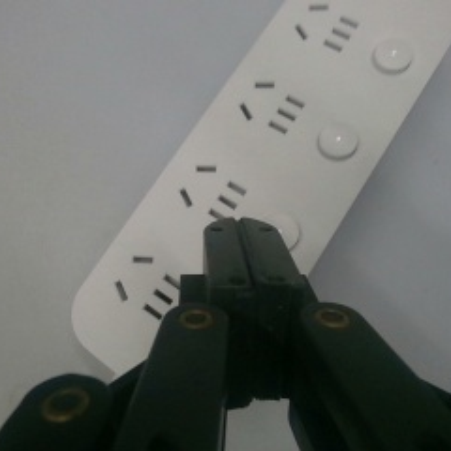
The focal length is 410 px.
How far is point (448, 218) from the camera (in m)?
0.171
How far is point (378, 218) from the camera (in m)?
0.174
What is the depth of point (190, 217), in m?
0.153
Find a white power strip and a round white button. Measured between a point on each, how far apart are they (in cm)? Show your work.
White power strip: at (275, 160), depth ~ 15.5 cm
Round white button: at (393, 53), depth ~ 15.8 cm
Gap across the image ~ 6.3 cm
Depth gap = 15.8 - 15.5 = 0.3 cm
Distance = sqrt(gap across the image**2 + depth gap**2) = sqrt(6.3**2 + 0.3**2) = 6.3 cm
